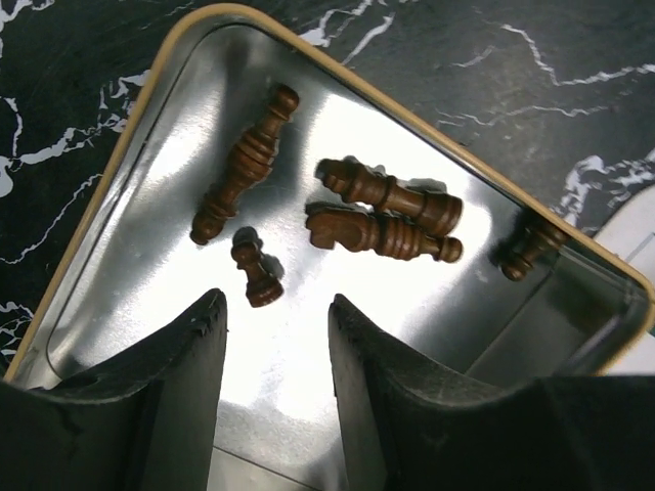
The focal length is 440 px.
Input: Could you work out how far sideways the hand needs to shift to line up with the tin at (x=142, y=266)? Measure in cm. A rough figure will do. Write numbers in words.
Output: six centimetres left
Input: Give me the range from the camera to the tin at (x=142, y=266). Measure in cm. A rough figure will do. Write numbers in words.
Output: nineteen centimetres
